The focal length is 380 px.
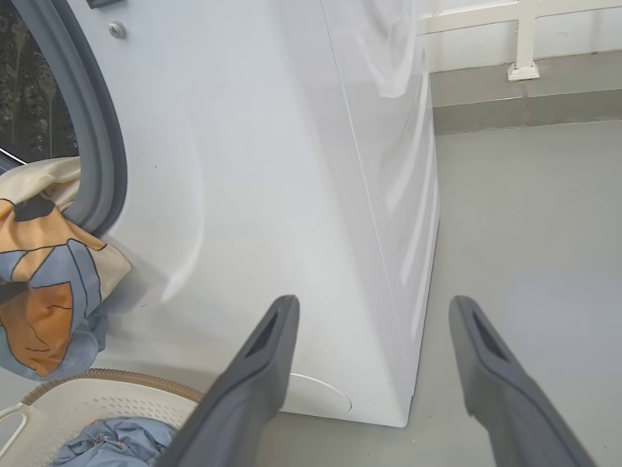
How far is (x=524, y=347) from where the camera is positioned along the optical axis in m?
0.432

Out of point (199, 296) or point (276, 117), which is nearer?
point (276, 117)

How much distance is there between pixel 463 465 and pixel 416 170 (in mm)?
316

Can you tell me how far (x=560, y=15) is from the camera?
81.7cm

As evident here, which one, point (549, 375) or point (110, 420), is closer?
point (549, 375)

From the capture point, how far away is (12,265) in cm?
29.8

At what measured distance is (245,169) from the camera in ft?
0.705

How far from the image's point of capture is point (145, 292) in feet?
1.184

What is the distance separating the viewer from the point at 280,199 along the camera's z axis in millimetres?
221

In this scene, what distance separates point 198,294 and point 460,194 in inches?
21.59

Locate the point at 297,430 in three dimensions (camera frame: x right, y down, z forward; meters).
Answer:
(-0.015, 0.235, 0.451)

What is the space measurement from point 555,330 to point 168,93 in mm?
480

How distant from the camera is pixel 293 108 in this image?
0.593ft

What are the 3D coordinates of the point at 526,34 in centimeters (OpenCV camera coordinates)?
(46.6, -43.3, 77.3)

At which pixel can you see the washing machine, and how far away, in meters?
(300, 200), 0.216 meters

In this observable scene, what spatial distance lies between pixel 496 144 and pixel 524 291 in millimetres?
414

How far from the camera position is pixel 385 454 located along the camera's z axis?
1.299 feet
